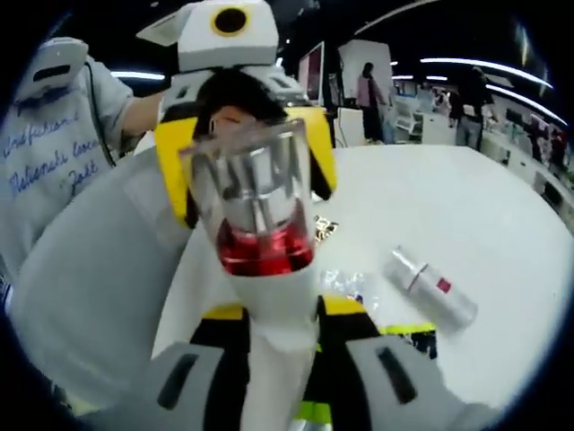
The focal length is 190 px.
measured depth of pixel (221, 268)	22.7 cm
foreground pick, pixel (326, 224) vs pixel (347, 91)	pixel (326, 224)
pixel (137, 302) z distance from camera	18.8 cm
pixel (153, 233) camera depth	26.8 cm
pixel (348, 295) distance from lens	16.8 cm
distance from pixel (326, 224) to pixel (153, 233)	29.0 cm
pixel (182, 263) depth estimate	23.9 cm
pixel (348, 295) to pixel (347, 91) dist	465.0 cm
